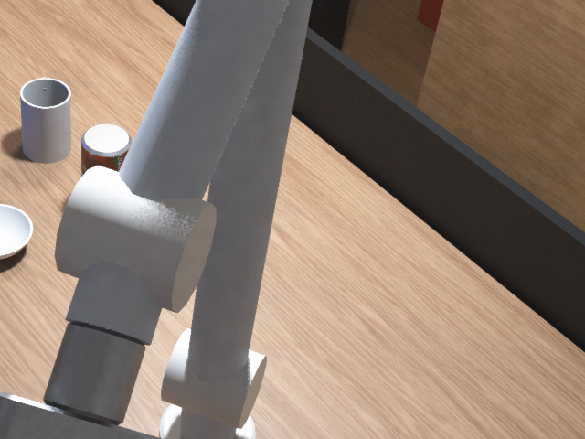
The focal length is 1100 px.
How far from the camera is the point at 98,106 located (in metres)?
1.679

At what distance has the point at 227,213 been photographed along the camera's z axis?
98.5 centimetres

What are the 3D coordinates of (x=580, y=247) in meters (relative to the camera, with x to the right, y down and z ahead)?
(0.362, 0.035, 1.386)

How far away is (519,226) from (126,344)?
32.37 inches

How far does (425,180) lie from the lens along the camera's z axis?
1561 millimetres

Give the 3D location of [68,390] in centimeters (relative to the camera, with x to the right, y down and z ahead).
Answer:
(-15.1, 11.5, 73.4)

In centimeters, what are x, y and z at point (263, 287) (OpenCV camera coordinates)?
(-3.8, 9.0, 144.8)

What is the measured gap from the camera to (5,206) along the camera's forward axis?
4.765 feet

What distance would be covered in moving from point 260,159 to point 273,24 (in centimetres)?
17.1

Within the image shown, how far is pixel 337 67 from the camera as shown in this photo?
1612mm

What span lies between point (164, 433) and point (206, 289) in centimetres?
24.2

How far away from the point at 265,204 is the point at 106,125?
1.755 ft

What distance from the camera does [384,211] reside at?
62.55 inches

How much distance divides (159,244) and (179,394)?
0.433 m

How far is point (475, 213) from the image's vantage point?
4.948 feet

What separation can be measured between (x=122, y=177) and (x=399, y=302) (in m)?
0.751

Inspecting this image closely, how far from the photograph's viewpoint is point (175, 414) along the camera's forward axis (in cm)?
123.8

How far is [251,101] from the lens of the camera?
90.4 cm
